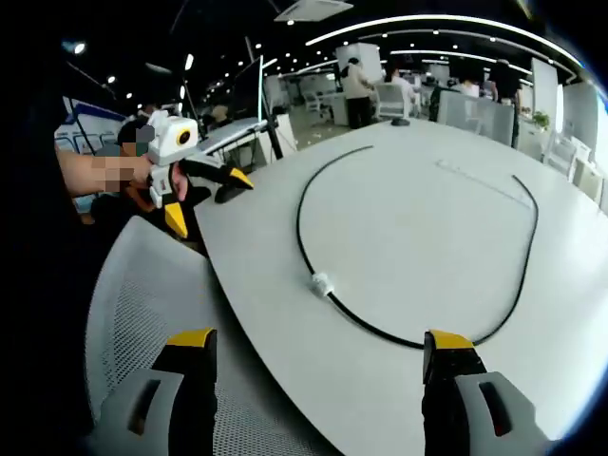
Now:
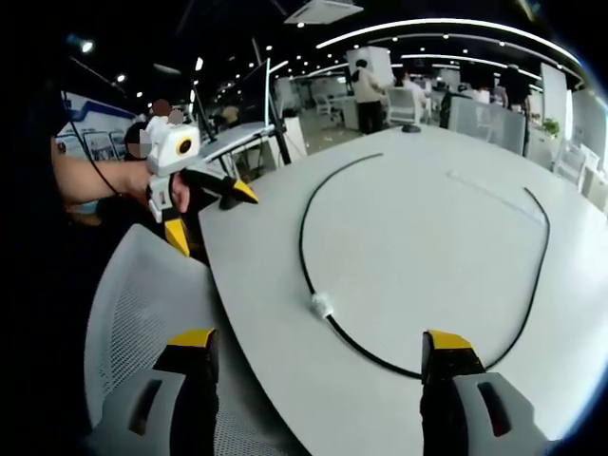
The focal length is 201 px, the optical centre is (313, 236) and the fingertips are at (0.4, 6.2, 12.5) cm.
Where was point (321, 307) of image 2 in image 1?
[322, 286]
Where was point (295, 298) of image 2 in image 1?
[296, 280]
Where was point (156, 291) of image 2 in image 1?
[156, 283]
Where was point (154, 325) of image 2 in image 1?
[156, 317]
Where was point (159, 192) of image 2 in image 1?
[159, 180]
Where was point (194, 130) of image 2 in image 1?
[193, 123]
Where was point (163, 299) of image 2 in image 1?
[164, 291]
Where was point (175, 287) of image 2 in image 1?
[174, 279]
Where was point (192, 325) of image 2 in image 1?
[191, 319]
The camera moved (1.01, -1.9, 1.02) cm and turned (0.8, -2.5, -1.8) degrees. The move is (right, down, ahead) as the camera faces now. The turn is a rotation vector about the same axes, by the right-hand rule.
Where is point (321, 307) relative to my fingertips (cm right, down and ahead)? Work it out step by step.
Same point in image 1: (322, 286)
Lens distortion: too large to triangulate
Depth ≈ 22.3 cm
Right of the camera ≈ 0.9 cm
Down from the camera ≈ 8.3 cm
Offset = (right, down, depth) - fingertips = (0.9, 8.3, 22.3) - (0.4, 6.2, 12.5) = (0.5, 2.1, 9.8) cm
Between the fingers? no
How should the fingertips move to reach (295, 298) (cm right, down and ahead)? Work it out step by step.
Same point in image 1: (296, 280)
Lens distortion: too large to triangulate
Depth ≈ 26.1 cm
Right of the camera ≈ -2.3 cm
Down from the camera ≈ 8.4 cm
Offset = (right, down, depth) - fingertips = (-2.3, 8.4, 26.1) - (0.4, 6.2, 12.5) = (-2.7, 2.2, 13.6) cm
Between the fingers? no
